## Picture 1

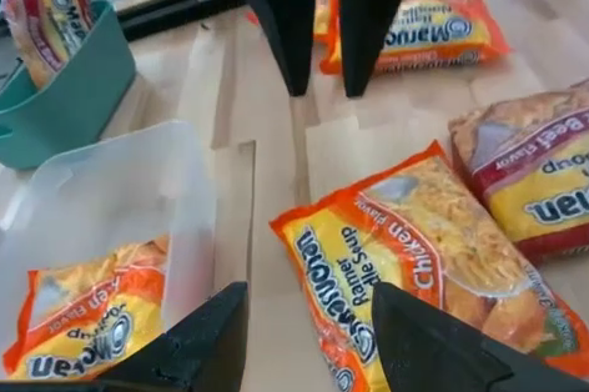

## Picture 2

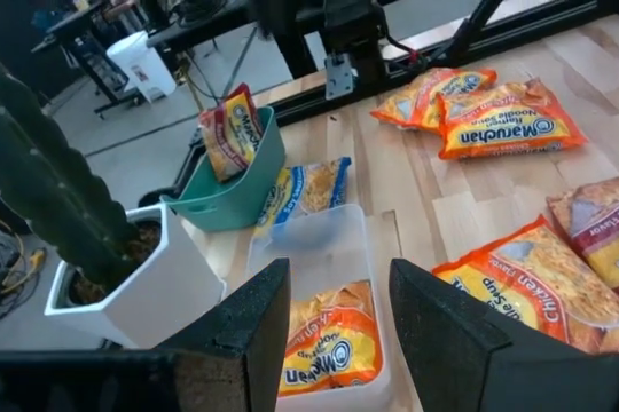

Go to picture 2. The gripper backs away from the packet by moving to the left.
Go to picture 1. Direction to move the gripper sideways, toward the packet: right.
